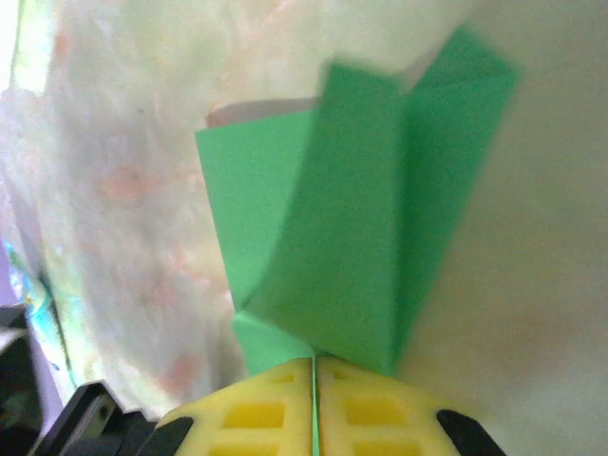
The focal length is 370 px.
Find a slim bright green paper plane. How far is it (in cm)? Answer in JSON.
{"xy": [338, 199], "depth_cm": 7.6}
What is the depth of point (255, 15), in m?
0.088
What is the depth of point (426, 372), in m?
0.084
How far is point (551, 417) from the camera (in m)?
0.068
